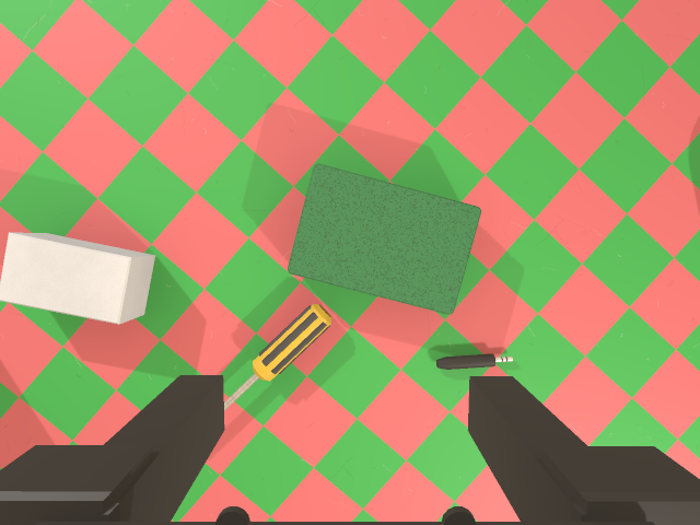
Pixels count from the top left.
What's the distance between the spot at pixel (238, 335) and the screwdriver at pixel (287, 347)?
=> 42 mm
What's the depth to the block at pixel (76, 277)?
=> 263 mm
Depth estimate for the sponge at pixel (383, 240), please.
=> 272 mm
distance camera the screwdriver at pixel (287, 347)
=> 287 mm
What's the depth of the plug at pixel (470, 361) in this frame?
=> 302 mm
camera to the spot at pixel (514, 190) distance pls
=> 305 mm
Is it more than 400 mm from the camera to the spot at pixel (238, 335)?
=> no
